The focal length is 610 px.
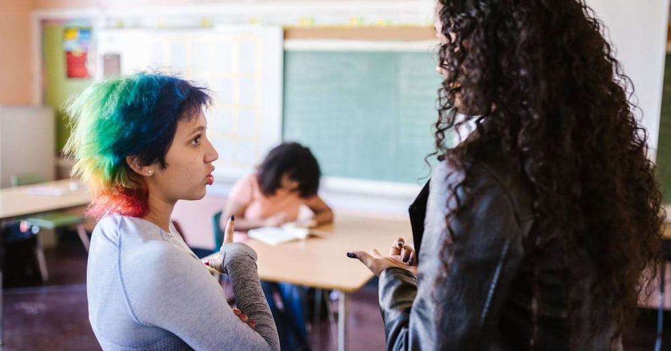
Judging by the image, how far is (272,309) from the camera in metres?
2.85

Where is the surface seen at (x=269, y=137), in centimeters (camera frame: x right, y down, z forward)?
(-51, -29, 473)

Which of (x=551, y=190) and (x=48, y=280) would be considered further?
(x=48, y=280)

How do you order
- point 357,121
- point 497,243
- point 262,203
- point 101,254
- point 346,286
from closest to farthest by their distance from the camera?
point 497,243, point 101,254, point 346,286, point 262,203, point 357,121

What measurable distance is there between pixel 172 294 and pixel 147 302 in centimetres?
4

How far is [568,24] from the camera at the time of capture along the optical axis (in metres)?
0.96

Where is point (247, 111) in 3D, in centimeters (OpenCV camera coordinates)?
(-69, -51, 479)

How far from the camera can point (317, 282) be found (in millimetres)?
2377

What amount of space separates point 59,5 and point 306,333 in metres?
3.94

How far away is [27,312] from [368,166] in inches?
96.8

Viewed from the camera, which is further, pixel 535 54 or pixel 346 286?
pixel 346 286

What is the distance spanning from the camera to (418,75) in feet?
13.9

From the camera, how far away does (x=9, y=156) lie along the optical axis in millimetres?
5023

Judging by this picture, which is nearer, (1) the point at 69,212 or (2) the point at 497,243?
(2) the point at 497,243

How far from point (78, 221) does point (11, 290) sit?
2.33ft

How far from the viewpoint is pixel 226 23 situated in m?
4.76

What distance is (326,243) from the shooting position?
2.97 meters

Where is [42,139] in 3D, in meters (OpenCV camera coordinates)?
(-2.56, -0.31, 5.31)

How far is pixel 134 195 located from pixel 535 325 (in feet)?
2.44

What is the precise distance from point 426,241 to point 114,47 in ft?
15.7

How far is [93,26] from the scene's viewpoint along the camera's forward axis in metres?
5.25

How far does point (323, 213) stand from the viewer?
11.3 ft

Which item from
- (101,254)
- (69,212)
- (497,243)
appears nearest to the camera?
(497,243)
